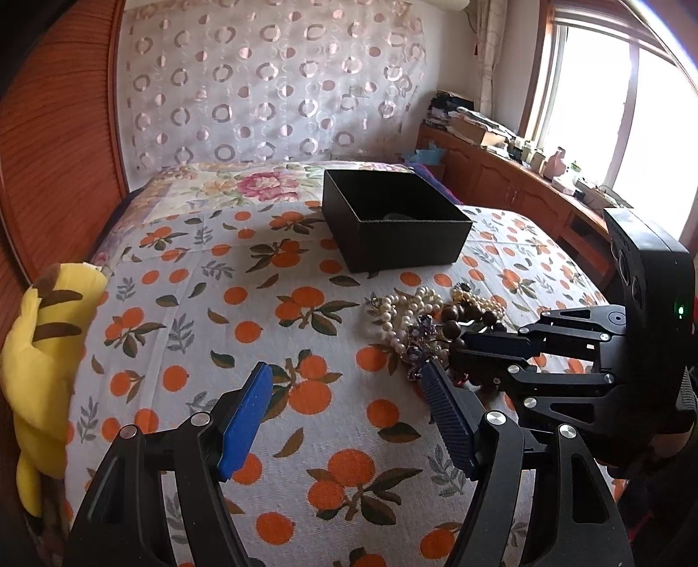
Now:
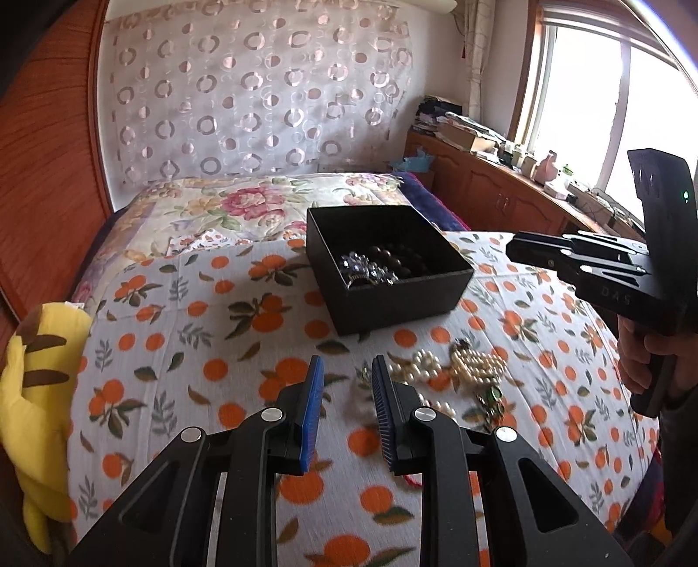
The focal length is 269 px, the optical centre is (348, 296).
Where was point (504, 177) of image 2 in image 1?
[514, 171]
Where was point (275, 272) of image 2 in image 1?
[294, 224]
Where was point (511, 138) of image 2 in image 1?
[522, 134]
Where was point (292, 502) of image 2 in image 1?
[300, 412]
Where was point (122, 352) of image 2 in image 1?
[145, 285]
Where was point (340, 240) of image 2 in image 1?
[353, 199]
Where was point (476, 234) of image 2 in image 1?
[478, 209]
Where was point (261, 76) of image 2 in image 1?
[276, 66]
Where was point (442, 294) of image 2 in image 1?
[445, 241]
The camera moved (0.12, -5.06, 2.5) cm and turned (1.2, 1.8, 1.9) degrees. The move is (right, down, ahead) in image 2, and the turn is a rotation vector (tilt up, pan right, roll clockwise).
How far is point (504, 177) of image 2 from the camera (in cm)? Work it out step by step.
In image 1: (514, 171)
Lens distortion: too large to triangulate
Depth ≈ 124.0 cm
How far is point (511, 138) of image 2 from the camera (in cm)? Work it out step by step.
In image 1: (522, 134)
Lens distortion: too large to triangulate
Depth ≈ 143.9 cm
